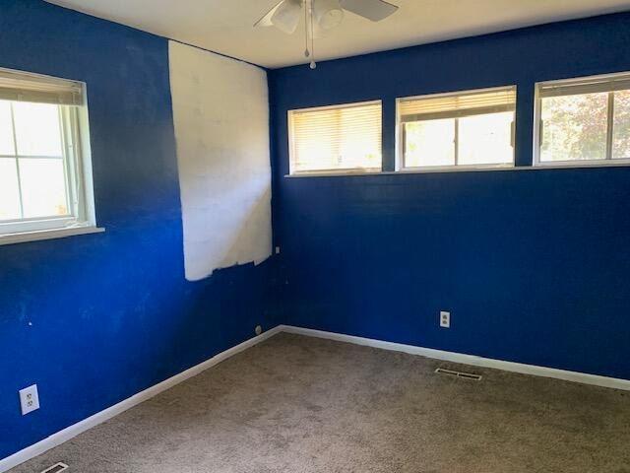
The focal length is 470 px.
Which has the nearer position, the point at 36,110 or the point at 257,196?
the point at 36,110

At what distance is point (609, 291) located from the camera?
3.00m

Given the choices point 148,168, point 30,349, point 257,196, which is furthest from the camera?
point 257,196

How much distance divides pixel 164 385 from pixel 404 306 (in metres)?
1.86

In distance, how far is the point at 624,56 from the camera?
2814mm

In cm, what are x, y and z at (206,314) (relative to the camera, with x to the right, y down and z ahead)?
(-82, 59, 352)

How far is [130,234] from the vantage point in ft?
9.53

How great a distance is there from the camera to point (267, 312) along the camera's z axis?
4168 mm

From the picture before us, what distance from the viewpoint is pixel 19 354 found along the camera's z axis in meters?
2.36

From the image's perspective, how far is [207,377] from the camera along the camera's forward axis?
3.32 meters

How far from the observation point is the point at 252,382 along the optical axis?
323 cm

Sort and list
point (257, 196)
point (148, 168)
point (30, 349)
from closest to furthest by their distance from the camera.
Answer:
point (30, 349)
point (148, 168)
point (257, 196)

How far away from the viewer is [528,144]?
3.12m

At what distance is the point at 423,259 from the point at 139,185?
2102 mm

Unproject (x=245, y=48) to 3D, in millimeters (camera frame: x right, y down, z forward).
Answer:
(-503, -1360, 3393)

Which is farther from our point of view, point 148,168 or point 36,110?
point 148,168

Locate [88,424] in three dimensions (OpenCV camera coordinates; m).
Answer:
(-1.30, 1.07, 2.67)

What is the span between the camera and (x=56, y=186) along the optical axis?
8.59ft

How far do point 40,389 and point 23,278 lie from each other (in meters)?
0.60

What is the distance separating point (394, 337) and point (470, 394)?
90 centimetres

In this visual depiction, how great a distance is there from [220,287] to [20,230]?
1.53m

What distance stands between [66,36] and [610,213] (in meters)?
3.35

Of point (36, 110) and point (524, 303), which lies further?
point (524, 303)
